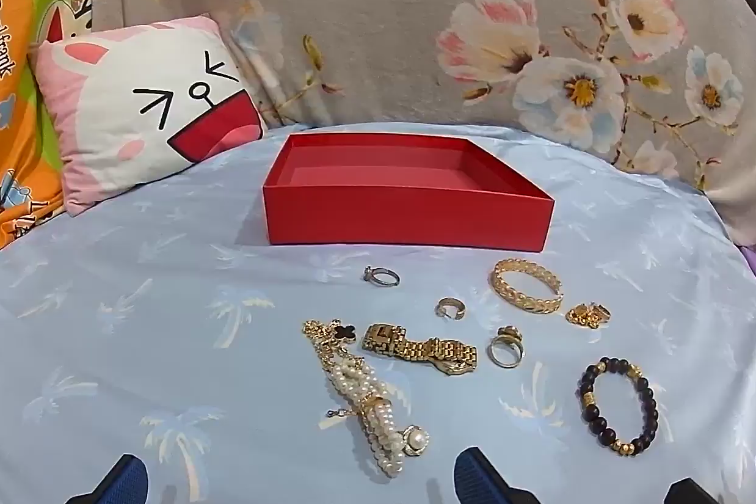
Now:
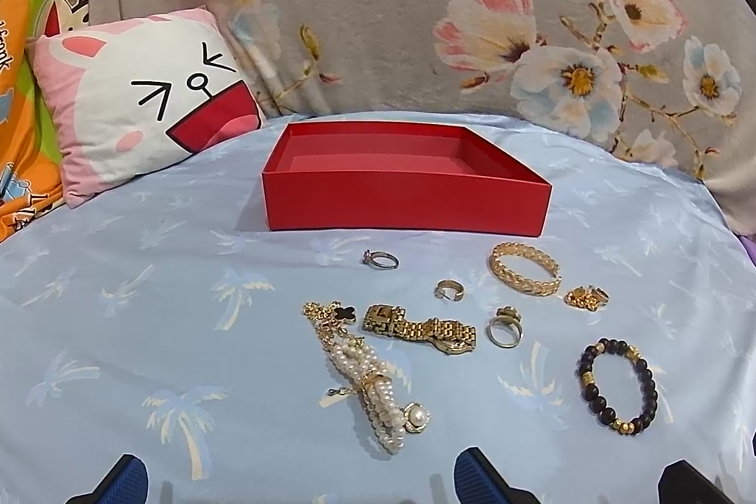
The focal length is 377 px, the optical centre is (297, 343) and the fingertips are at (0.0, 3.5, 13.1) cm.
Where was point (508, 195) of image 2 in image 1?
[510, 210]
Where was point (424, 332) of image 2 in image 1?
[424, 352]
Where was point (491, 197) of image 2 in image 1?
[493, 211]
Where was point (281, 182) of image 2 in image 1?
[282, 196]
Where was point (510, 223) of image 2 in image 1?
[512, 238]
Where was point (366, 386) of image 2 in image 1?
[365, 409]
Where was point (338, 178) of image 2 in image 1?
[340, 193]
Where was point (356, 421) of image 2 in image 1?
[355, 444]
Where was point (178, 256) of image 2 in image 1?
[177, 271]
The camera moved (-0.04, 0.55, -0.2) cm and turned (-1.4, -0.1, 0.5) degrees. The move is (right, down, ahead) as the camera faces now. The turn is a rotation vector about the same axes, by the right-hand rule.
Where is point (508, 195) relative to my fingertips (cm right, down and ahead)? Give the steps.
Same point in image 1: (510, 210)
Lens distortion: too large to triangulate
Depth by eye ~ 25.3 cm
Right of the camera ~ 17.0 cm
Down from the camera ~ -12.0 cm
Offset = (right, down, depth) - fingertips = (17.0, -12.0, 25.3) - (0.0, 3.5, 13.1) = (17.0, -15.5, 12.2) cm
Between the fingers? no
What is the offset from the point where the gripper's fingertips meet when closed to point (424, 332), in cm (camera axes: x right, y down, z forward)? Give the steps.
Same point in image 1: (424, 352)
Lens distortion: too large to triangulate
Depth by eye ~ 18.9 cm
Right of the camera ~ 6.6 cm
Down from the camera ~ -0.6 cm
Offset = (right, down, depth) - fingertips = (6.6, -0.6, 18.9) - (0.0, 3.5, 13.1) = (6.6, -4.1, 5.8) cm
Between the fingers? no
